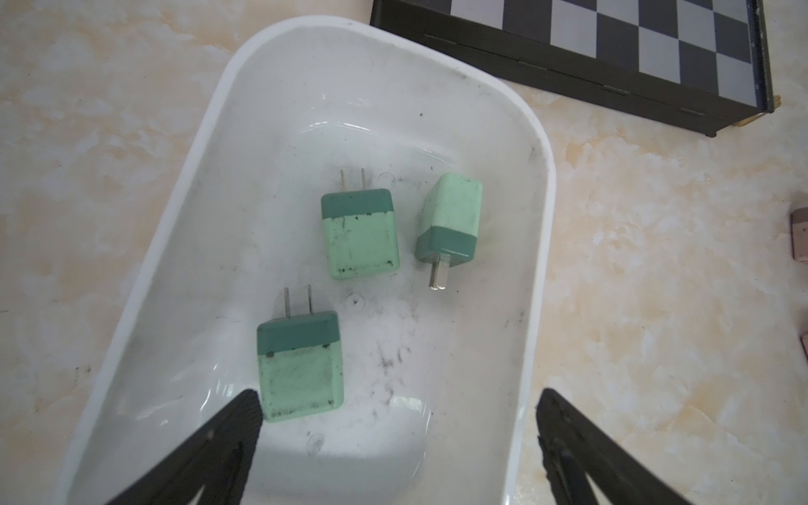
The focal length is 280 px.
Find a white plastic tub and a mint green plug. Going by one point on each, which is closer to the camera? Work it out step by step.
White plastic tub: at (332, 95), depth: about 17.3 cm
Mint green plug: at (301, 388), depth: about 14.1 cm
Comparison: 14.1 < 17.3
Answer: mint green plug
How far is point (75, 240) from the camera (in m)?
0.158
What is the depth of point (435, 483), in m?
0.159
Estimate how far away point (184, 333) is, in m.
0.133
